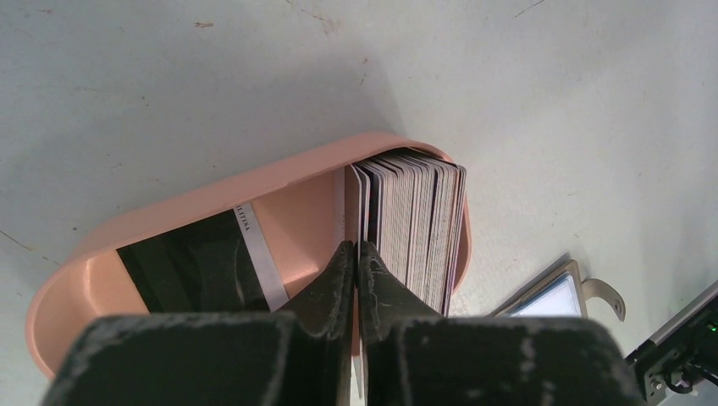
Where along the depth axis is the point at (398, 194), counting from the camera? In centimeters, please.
14.2 cm

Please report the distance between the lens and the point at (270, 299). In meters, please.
0.200 m

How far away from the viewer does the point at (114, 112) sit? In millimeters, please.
151 mm

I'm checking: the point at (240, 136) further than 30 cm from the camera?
no

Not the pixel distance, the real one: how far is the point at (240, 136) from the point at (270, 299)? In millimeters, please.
89 mm

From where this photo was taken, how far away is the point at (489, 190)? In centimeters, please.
24.2 cm

